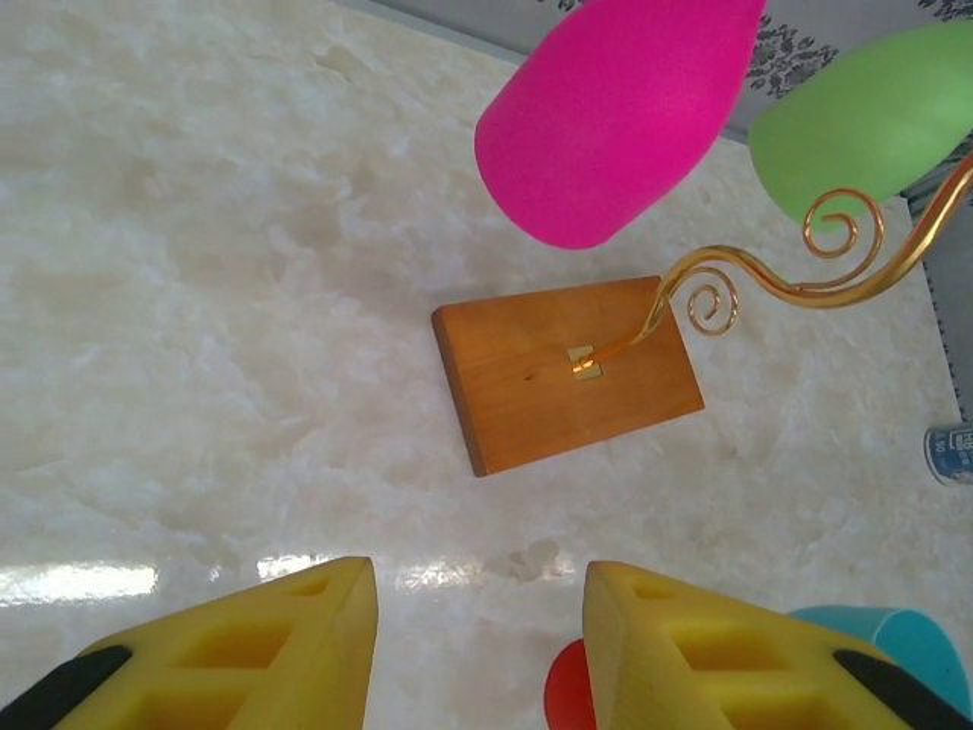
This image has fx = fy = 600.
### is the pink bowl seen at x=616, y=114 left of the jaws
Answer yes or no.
no

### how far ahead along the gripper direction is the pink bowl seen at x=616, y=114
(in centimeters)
15.6 centimeters or so.

